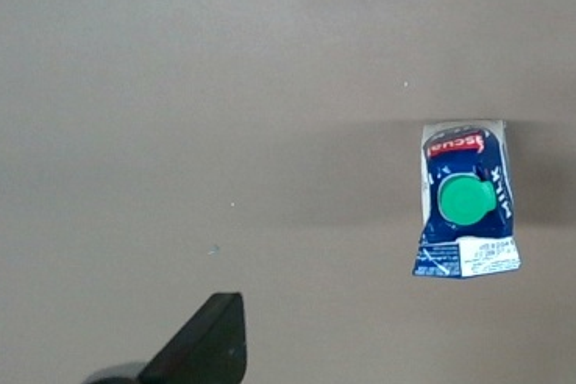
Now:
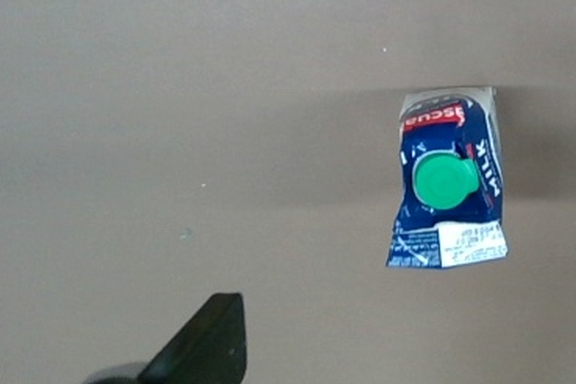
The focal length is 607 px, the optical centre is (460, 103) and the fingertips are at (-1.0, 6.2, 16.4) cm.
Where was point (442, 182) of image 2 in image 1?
[464, 201]
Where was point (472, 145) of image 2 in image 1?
[488, 171]
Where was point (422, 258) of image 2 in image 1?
[444, 268]
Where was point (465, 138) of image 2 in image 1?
[484, 163]
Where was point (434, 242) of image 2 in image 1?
[455, 255]
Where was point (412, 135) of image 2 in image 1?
[438, 159]
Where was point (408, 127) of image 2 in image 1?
[434, 152]
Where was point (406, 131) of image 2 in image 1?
[432, 156]
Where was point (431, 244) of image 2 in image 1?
[453, 256]
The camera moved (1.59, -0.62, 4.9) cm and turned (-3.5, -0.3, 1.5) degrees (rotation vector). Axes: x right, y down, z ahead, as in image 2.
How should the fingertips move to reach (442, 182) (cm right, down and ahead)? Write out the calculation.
In image 1: (464, 201)
Lens distortion: small
With the camera's turn undone = (464, 201) rotated by (3.5, 0.3, -1.5) degrees = (469, 163)
Shift in x = 469 − 442 = 27 px
Pixels from centre = 469 − 460 = 9 px
Depth = (focal length × move right − pixels from centre × move ahead) ÷ shift = (607 × 1.59 − 9 × 4.9) ÷ 27 = (965.13 − 44.1) ÷ 27 = 921.03 ÷ 27 = 34.1 cm
Right of the camera = (x − centre x) × depth ÷ focal length = (442 − 460) × 34.1 ÷ 607 = -1.0 cm
Down from the camera = (y − centre y) × depth ÷ focal length = (182 − 103) × 34.1 ÷ 607 = 4.4 cm
From the fingertips = (right, down, depth) − fingertips = (-1.0, 4.4, 34.1) − (-1.0, 6.2, 16.4) = (0.0, -1.8, 17.7) cm
Is that point where the fingertips would close? no
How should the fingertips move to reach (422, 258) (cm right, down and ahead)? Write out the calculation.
In image 1: (444, 268)
Lens distortion: small
With the camera's turn undone = (444, 268) rotated by (3.5, 0.3, -1.5) degrees = (451, 229)
Shift in x = 451 − 422 = 29 px
Pixels from centre = 451 − 460 = -9 px
Depth = (focal length × move right − pixels from centre × move ahead) ÷ shift = (607 × 1.59 − (-9) × 4.9) ÷ 29 = (965.13 − (-44.1)) ÷ 29 = 1009.23 ÷ 29 = 34.8 cm
Right of the camera = (x − centre x) × depth ÷ focal length = (422 − 460) × 34.8 ÷ 607 = -2.2 cm
Down from the camera = (y − centre y) × depth ÷ focal length = (258 − 103) × 34.8 ÷ 607 = 8.9 cm
From the fingertips = (right, down, depth) − fingertips = (-2.2, 8.9, 34.8) − (-1.0, 6.2, 16.4) = (-1.2, 2.7, 18.4) cm
Is that point where the fingertips would close? no
